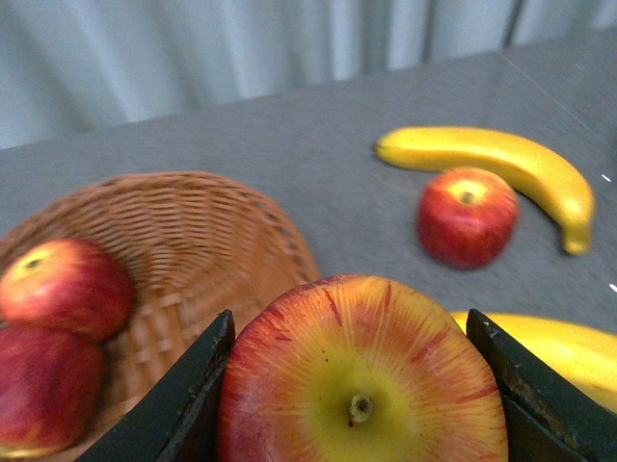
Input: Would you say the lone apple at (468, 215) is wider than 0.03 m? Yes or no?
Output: Yes
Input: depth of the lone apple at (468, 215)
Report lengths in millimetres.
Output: 256
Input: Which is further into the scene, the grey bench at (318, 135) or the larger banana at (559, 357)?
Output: grey bench
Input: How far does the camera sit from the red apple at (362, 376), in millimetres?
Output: 76
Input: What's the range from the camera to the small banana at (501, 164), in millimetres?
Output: 331
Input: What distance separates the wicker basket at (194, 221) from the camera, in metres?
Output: 0.296
